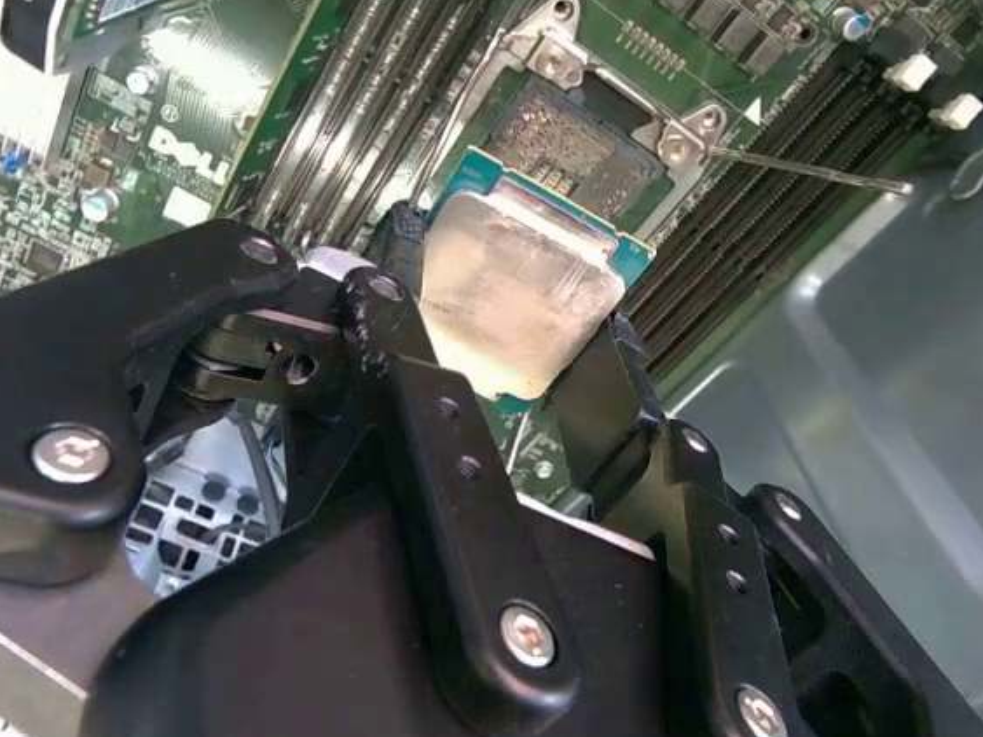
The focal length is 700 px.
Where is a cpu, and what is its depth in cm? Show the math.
Pixel: (521, 294)
Edge pixels: (425, 236), (591, 336)
Span in pixels = √((591 - 425)² + (336 - 236)²) = 194 px
Actual span ≈ 4.1 cm
Distance = focal length · actual span / span in pixels = 700 · 4.1 / 194 = 14.8 cm
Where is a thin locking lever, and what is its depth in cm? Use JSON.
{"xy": [809, 170], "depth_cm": 21.2}
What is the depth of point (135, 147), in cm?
21.5
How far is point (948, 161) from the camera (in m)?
0.205
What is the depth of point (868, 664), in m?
0.089
